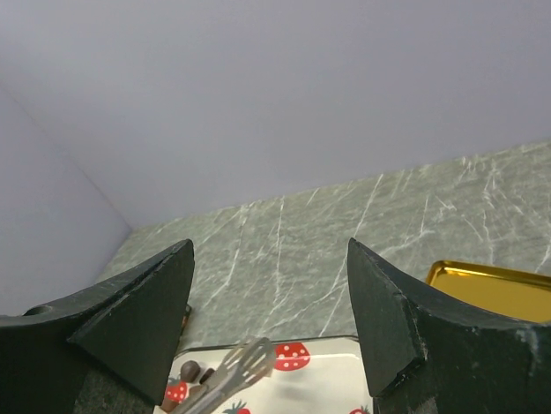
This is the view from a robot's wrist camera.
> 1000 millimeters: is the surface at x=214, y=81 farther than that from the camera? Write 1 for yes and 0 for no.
0
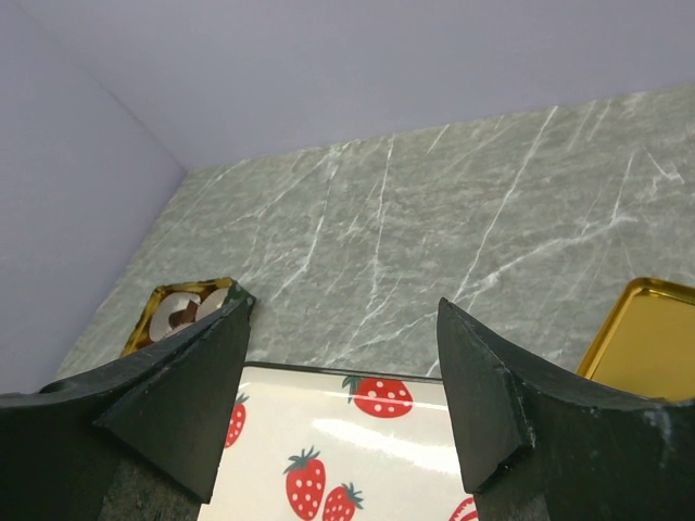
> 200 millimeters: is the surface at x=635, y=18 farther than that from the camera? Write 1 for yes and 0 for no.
1
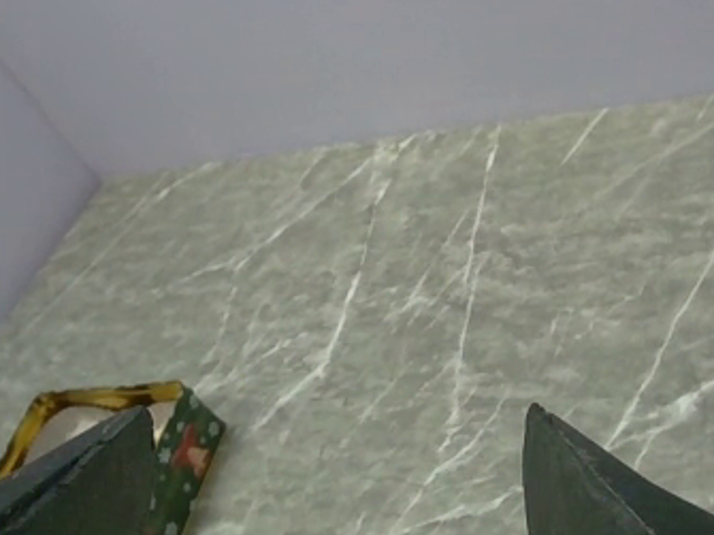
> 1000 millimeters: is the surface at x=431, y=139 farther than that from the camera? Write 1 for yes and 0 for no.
0
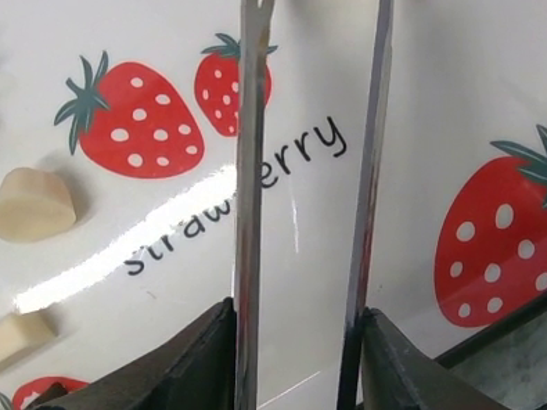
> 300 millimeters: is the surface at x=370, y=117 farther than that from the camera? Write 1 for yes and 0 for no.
0
